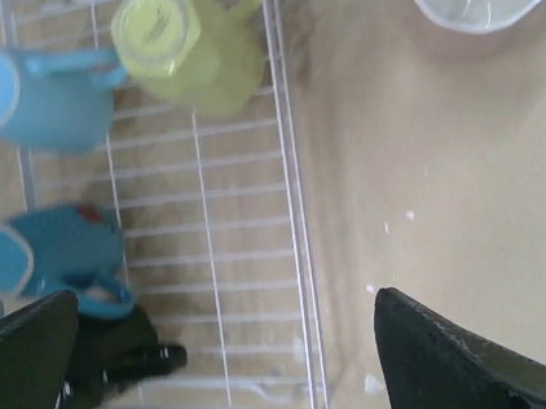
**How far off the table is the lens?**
It's 44.4 cm up.

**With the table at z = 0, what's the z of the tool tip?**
The drop is 30.5 cm.

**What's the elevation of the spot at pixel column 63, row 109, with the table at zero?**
Its height is 10.9 cm.

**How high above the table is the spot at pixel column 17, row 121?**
Its height is 13.9 cm.

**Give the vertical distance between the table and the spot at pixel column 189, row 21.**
Its height is 15.5 cm.

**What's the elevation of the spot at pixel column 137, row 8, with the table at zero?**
It's 15.6 cm up.

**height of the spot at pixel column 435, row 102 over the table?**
Its height is 0.0 cm.

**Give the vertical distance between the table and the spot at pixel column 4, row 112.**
It's 14.8 cm up.

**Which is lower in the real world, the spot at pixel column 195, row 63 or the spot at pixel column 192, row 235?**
The spot at pixel column 192, row 235 is lower.

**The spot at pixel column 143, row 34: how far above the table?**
Its height is 15.5 cm.

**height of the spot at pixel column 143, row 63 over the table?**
It's 15.5 cm up.

